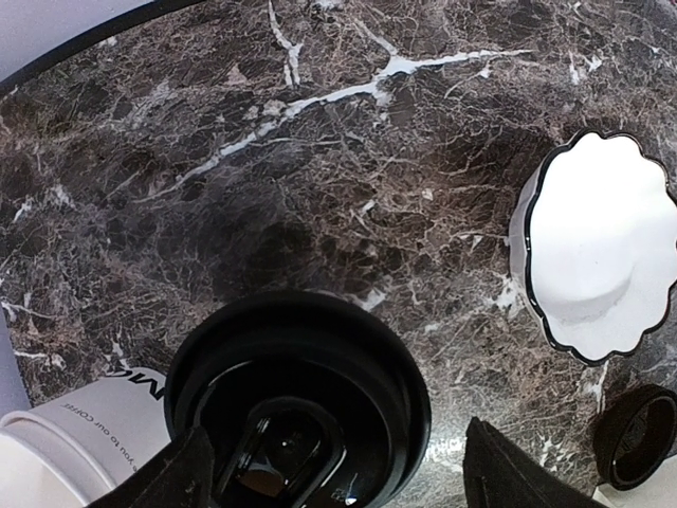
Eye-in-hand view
Measured from the camera, the spot at pixel (349, 378) is 95 mm away.
From where the picture was taken, the spot at pixel (602, 205) is about 197 mm away.
The distance between the camera and the spot at pixel (472, 331) comes out to 214 mm.
From the viewpoint of this photo, the spot at pixel (37, 224) is 218 mm away.
The spot at pixel (328, 375) lies at roughly 95 mm from the camera.
Between the spot at pixel (37, 224) and the spot at pixel (564, 151), the distance is 361 mm.
